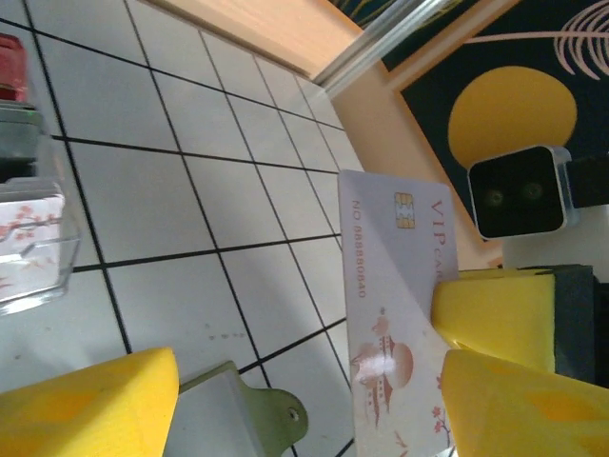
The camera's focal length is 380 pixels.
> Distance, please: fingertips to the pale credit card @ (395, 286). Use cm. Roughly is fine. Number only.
4
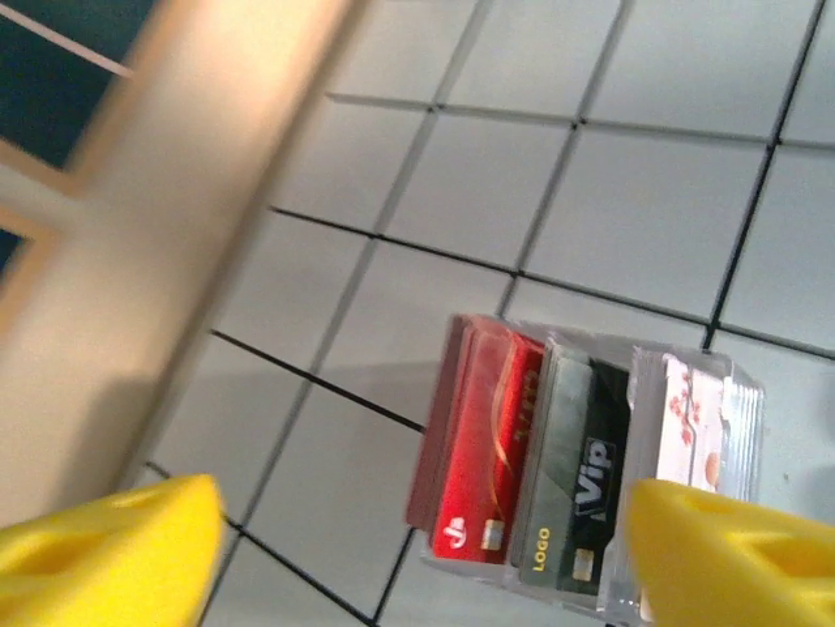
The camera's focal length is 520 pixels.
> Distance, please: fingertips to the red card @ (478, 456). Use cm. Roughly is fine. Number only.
11
